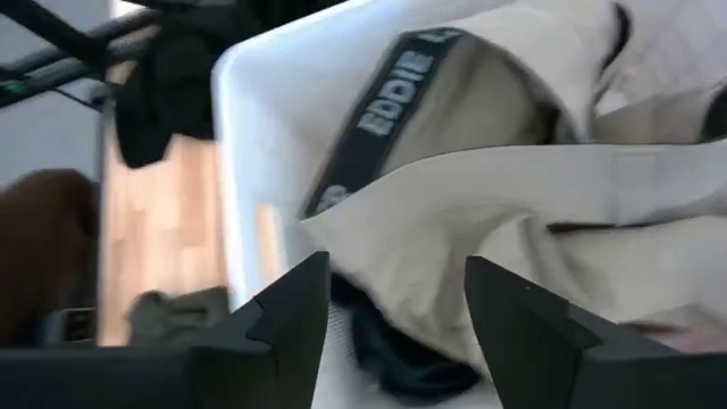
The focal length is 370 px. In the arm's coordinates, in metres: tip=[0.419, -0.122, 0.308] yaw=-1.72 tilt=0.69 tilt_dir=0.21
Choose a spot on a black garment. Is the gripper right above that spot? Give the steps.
Black garment: at (420, 376)
Spot straight below the gripper: (439, 292)
Gap right in the picture ≈ -0.021 m
Gap up in the picture ≈ -0.057 m
Picture right, in the arm's axes = (cos(yaw), sin(yaw)) = (cos(-1.72), sin(-1.72)) = (-0.149, -0.989)
Picture up, in the arm's axes = (-sin(yaw), cos(yaw)) = (0.989, -0.149)
Move = gap right × picture right + gap up × picture up = -0.021 × (-0.149, -0.989) + (-0.057) × (0.989, -0.149) = (-0.053, 0.029) m
New position = tip + move = (0.419, -0.122) + (-0.053, 0.029) = (0.366, -0.093) m
Length of the move = √((-0.053)² + 0.029²) = 0.060 m
Lined up (within 0.02 m)? 0.060 ≥ 0.02, so no
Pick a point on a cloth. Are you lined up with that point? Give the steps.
Cloth: at (167, 319)
Spot straight below the gripper: (439, 292)
Gap right in the picture ≈ -0.331 m
Gap up in the picture ≈ -0.022 m
Picture right, in the arm's axes = (cos(yaw), sin(yaw)) = (cos(-1.72), sin(-1.72)) = (-0.149, -0.989)
Picture up, in the arm's axes = (-sin(yaw), cos(yaw)) = (0.989, -0.149)
Move = gap right × picture right + gap up × picture up = -0.331 × (-0.149, -0.989) + (-0.022) × (0.989, -0.149) = (0.028, 0.331) m
New position = tip + move = (0.419, -0.122) + (0.028, 0.331) = (0.447, 0.209) m
Length of the move = √(0.028² + 0.331²) = 0.332 m
Lined up (within 0.02 m)? 0.332 ≥ 0.02, so no
